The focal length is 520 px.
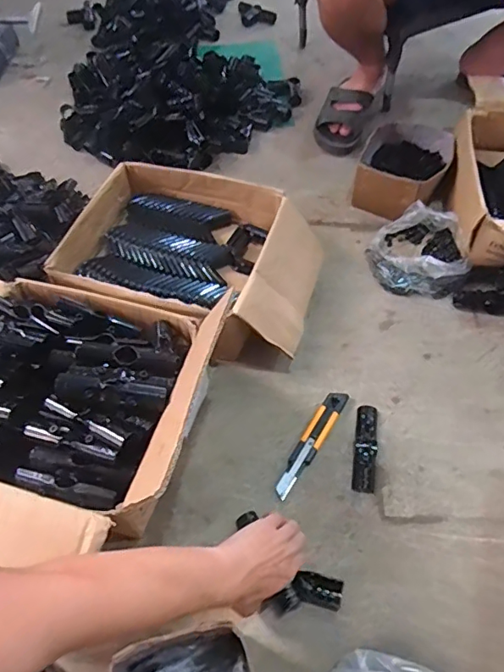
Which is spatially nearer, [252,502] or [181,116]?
[252,502]

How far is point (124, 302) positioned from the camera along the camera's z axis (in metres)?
0.775

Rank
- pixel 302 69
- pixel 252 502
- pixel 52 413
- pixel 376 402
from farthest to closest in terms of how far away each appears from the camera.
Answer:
pixel 302 69, pixel 376 402, pixel 252 502, pixel 52 413

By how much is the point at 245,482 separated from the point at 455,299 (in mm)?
492

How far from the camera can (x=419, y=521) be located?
2.334 ft

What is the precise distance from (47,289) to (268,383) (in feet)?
1.216

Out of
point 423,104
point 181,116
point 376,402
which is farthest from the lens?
point 423,104

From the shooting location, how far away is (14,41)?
137.1cm

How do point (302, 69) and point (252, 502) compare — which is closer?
point (252, 502)

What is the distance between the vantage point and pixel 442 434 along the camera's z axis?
77.8 centimetres

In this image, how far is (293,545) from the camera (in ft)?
2.076

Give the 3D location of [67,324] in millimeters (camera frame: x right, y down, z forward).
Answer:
(-268, -16, 745)

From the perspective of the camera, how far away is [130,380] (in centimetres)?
63.6

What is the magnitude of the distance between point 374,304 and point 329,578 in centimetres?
46.3

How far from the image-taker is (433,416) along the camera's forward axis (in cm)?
79.6

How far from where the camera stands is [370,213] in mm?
1038

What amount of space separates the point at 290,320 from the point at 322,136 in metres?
0.574

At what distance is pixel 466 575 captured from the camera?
26.45 inches

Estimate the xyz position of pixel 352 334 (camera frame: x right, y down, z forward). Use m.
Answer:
(0.173, -0.003, 0.890)

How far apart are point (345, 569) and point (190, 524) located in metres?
0.213

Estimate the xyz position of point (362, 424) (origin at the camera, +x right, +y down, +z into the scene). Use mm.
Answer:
(168, 135, 785)

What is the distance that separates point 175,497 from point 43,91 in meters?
1.154

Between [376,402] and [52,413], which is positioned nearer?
[52,413]
